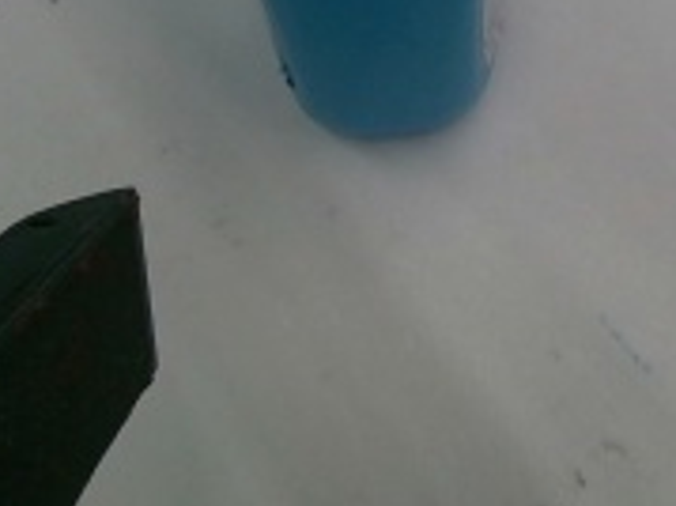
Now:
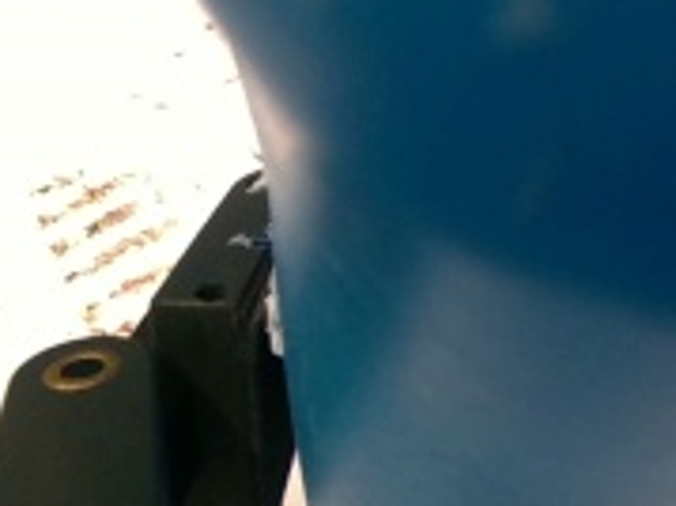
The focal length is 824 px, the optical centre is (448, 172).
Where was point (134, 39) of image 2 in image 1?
out of view
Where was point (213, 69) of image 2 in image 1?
out of view
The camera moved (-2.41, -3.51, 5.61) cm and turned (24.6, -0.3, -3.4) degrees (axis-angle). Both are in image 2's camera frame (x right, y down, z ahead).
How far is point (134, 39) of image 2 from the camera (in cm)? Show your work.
Same point in image 1: out of view, so can't triangulate
Depth by eye ≈ 26.7 cm
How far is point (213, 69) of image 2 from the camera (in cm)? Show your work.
Same point in image 1: out of view, so can't triangulate
Depth by eye ≈ 25.5 cm
